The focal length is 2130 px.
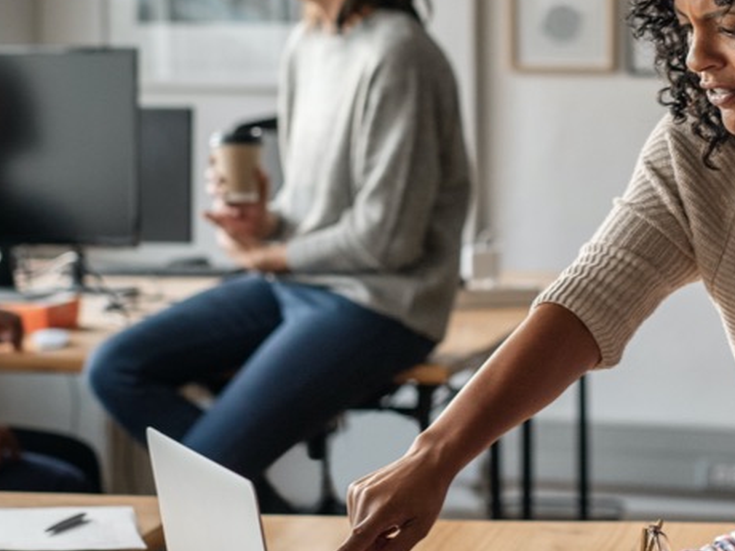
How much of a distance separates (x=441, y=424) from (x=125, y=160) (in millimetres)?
2266

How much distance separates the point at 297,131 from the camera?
3909 mm

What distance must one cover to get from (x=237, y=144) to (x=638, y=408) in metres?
2.25

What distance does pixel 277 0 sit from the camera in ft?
18.4

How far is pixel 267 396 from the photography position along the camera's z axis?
11.8 feet

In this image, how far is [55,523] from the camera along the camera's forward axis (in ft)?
6.84

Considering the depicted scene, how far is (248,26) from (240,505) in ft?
14.5

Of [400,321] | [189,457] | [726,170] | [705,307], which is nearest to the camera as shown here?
[189,457]

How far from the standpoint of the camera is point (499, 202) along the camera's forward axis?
561 centimetres

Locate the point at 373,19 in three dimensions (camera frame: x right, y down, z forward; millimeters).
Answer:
(10, -450, 3740)

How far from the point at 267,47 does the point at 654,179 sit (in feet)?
11.8

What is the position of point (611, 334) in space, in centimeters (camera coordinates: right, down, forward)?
(24, 6, 205)

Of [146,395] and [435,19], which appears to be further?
[435,19]

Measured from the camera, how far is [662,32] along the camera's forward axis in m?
2.16

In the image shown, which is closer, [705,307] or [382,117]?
[382,117]

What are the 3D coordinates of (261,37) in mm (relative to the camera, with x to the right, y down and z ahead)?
(-281, -631, 5646)

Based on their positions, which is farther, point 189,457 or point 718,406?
point 718,406

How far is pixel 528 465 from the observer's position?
458 cm

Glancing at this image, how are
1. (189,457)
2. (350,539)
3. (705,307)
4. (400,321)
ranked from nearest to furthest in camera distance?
(189,457) < (350,539) < (400,321) < (705,307)

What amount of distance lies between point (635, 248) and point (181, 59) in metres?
3.74

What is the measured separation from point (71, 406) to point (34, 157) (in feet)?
4.43

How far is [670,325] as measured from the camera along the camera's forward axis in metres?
5.56

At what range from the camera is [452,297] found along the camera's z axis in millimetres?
3738
